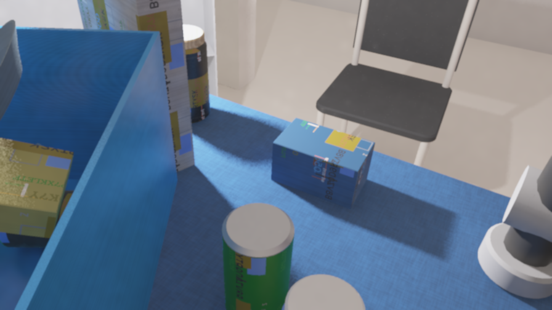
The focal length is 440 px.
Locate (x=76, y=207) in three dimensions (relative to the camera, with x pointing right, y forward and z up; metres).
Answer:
(-0.123, 0.270, -0.032)

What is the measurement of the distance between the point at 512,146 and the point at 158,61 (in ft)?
7.25

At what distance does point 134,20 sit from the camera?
491mm

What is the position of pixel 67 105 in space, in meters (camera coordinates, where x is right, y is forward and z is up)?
(-0.256, 0.536, 0.061)

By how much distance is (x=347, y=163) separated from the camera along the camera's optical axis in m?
0.56

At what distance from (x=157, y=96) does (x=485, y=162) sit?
2.00 m

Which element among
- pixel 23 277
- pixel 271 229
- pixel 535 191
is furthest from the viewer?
pixel 23 277

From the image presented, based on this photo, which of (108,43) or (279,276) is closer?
(279,276)

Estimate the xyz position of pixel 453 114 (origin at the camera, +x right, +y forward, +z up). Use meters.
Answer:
(0.998, 2.465, 0.231)

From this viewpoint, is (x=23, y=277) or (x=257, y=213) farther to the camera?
(x=23, y=277)

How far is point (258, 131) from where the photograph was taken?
0.73 m

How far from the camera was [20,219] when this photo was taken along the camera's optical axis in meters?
0.34

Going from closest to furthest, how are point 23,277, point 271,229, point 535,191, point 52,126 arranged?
1. point 271,229
2. point 535,191
3. point 23,277
4. point 52,126

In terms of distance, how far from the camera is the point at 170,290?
18.83 inches

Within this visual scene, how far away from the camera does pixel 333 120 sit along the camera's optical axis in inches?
92.58

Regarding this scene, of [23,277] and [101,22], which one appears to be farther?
[101,22]

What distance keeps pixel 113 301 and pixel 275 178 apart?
0.32m

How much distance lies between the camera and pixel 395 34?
1.72 metres

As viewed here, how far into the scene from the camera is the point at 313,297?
0.32 m

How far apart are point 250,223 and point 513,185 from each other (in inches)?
76.55

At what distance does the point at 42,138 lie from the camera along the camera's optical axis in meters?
0.56

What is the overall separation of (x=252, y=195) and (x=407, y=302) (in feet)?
0.79

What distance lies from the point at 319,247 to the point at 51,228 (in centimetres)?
30.4
